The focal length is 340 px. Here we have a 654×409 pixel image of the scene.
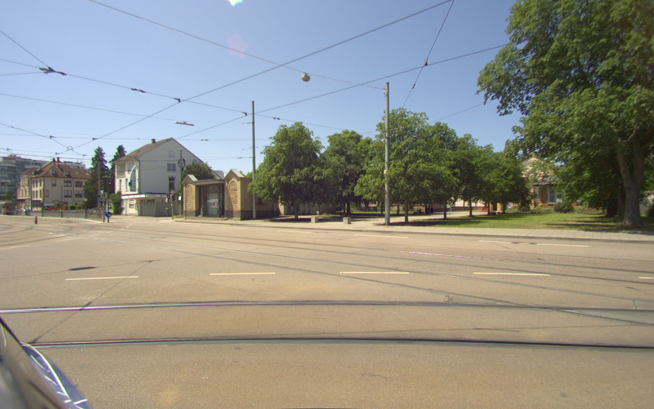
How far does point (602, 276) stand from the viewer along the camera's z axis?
7.38 meters

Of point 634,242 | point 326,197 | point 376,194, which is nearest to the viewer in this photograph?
point 634,242

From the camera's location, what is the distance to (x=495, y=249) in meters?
12.1

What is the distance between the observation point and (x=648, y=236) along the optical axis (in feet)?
49.1

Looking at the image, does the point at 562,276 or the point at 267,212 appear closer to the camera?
the point at 562,276

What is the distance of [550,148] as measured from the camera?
16.4 metres

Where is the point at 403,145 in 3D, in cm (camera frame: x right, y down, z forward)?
(580, -404, 2420)

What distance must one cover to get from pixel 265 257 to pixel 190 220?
34.5 metres

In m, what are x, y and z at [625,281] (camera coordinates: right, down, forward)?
(6.15, 1.53, 6.88)

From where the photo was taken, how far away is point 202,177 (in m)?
45.8

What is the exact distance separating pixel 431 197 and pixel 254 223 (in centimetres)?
1977

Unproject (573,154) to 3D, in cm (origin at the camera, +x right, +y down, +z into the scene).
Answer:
(1742, -326, 2351)

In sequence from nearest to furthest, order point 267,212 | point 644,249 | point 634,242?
point 644,249, point 634,242, point 267,212

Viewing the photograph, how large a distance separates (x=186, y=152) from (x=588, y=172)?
198 ft

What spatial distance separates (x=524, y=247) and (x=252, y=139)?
94.7 feet

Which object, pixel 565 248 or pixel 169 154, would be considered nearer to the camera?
pixel 565 248

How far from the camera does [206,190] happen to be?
40981 mm

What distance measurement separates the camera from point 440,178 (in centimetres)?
2455

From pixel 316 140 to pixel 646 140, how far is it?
2275 centimetres

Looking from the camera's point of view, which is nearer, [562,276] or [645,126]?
[562,276]

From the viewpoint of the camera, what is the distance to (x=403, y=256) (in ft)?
35.2

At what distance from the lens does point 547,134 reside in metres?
16.2

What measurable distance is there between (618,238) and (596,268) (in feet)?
28.5
